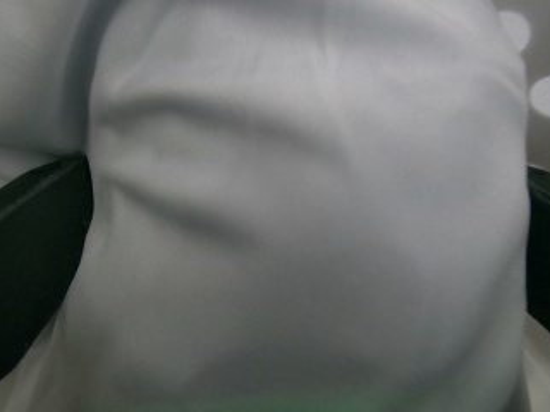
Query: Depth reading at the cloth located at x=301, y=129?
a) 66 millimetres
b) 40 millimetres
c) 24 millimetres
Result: a
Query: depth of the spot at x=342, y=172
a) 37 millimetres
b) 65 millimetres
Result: b
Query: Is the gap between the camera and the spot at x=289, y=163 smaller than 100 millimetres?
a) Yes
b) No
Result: a
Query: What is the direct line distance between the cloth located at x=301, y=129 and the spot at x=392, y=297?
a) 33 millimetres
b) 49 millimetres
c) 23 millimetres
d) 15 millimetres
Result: a
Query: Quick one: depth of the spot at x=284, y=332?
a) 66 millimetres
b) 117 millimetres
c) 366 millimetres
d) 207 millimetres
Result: a
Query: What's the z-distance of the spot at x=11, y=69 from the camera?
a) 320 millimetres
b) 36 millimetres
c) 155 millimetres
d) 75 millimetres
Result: d
